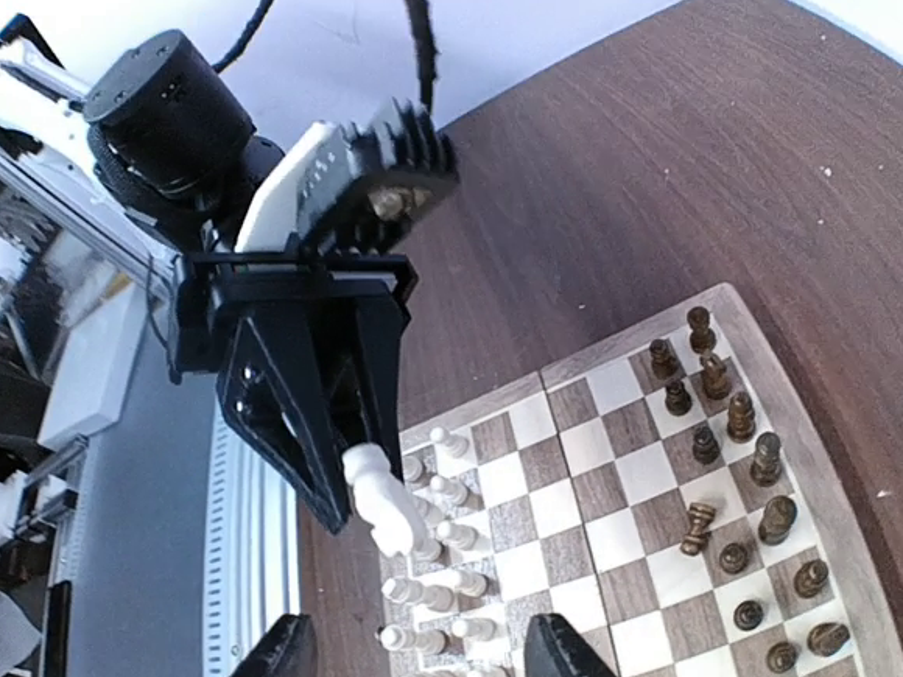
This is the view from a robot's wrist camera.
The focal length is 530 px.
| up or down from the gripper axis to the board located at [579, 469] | Down. |
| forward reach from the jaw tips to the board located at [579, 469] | 18.6 cm. |
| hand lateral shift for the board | 9.7 cm right. |
